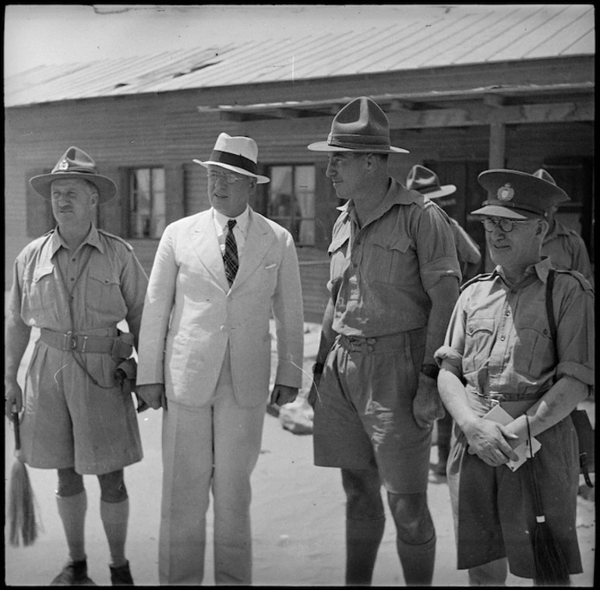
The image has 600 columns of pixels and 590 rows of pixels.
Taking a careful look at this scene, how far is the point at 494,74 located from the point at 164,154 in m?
4.28

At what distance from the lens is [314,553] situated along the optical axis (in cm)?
335

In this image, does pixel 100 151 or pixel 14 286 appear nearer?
pixel 14 286

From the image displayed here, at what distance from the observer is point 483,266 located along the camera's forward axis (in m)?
7.94

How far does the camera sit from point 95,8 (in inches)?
132

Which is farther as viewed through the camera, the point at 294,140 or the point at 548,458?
the point at 294,140

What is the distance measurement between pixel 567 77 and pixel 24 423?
19.7 feet

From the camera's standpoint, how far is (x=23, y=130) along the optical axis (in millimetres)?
3664

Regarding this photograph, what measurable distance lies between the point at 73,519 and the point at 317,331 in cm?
145

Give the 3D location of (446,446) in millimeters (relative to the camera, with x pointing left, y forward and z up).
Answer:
(-988, 4984, -1019)

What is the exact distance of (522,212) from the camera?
9.09ft

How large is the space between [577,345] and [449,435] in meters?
2.46

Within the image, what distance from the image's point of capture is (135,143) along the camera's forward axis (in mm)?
3787

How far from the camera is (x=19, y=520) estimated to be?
349 cm

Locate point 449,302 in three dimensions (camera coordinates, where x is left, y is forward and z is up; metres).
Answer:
(-0.60, 2.96, -0.03)

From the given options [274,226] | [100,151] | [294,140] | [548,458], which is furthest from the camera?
[294,140]

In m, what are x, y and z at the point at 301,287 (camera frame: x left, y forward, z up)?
(-0.01, 3.30, 0.03)

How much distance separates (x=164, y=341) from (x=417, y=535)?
1.31 m

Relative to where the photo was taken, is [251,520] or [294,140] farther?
[294,140]

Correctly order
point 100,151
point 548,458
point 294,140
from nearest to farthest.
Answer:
1. point 548,458
2. point 100,151
3. point 294,140

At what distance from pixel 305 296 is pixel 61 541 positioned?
1.75m

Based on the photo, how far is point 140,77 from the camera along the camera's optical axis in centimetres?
443

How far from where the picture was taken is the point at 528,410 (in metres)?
2.70
